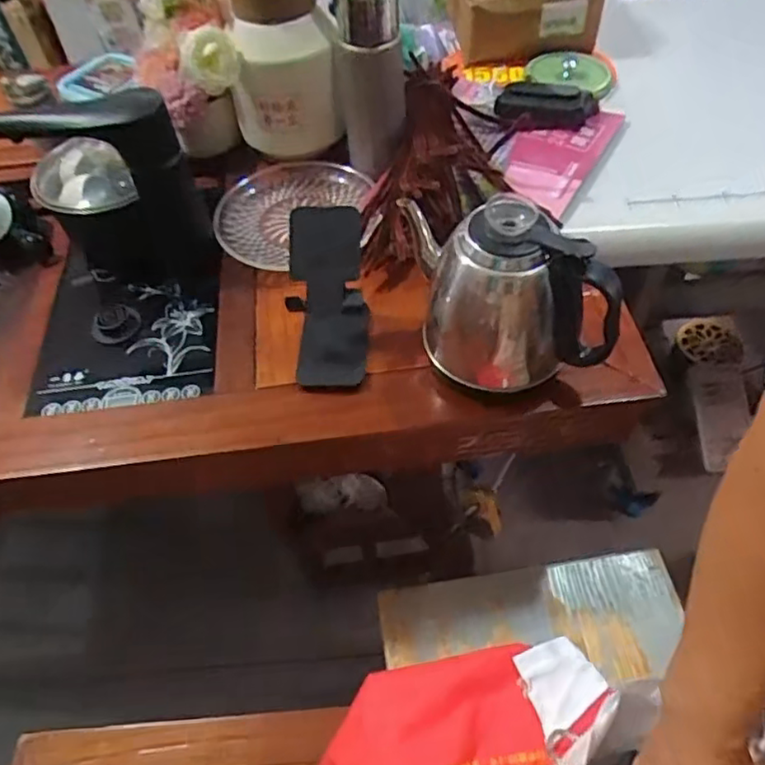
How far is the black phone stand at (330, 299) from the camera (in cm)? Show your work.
Edges: (324, 207), (335, 389)
Actual size ~ 17.3 cm
Apparent size = sqrt((335 - 324)**2 + (389 - 207)**2) = 182 px
Focal length ~ 630 px
Distance from the camera = focal length * actual size / apparent size = 630 * 17.3 / 182 = 59.9 cm
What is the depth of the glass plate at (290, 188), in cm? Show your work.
Edges: (236, 260), (350, 166)
Actual size ~ 17.6 cm
Apparent size = sqrt((350 - 236)**2 + (260 - 166)**2) = 148 px
Distance from the camera = focal length * actual size / apparent size = 630 * 17.6 / 148 = 74.9 cm
